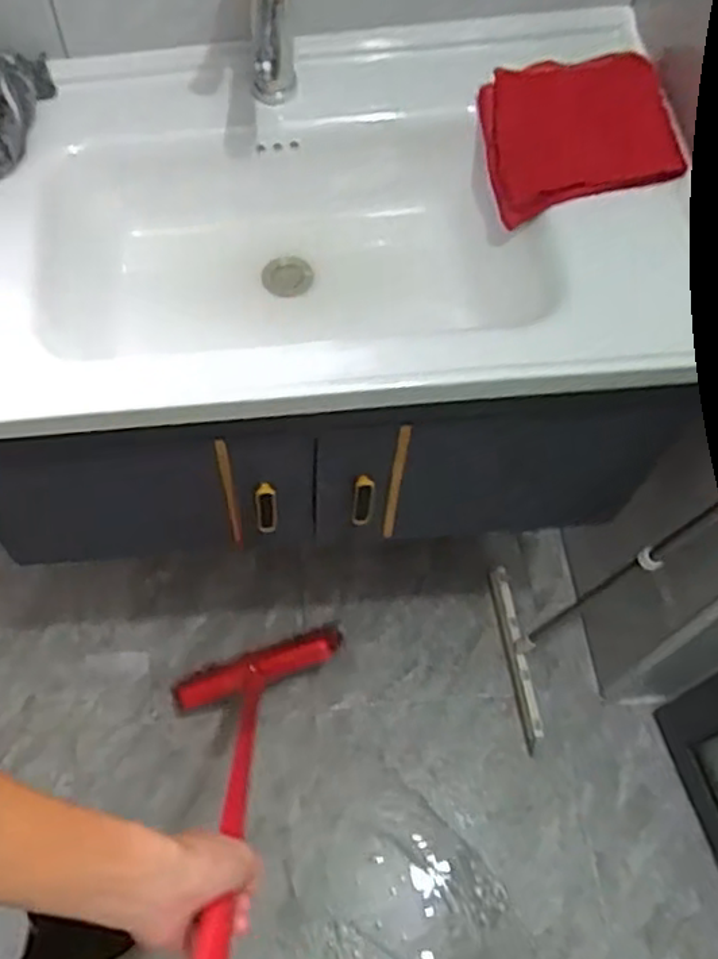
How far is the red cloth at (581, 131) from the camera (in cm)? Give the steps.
Endpoints: (485, 158), (667, 102)
Physical size: about 19.6 cm
Apparent size = sqrt((667 - 485)^2 + (158 - 102)^2) = 190 px
Focal length: about 850 px
Distance from the camera = focal length * physical size / apparent size = 850 * 19.6 / 190 = 87.7 cm
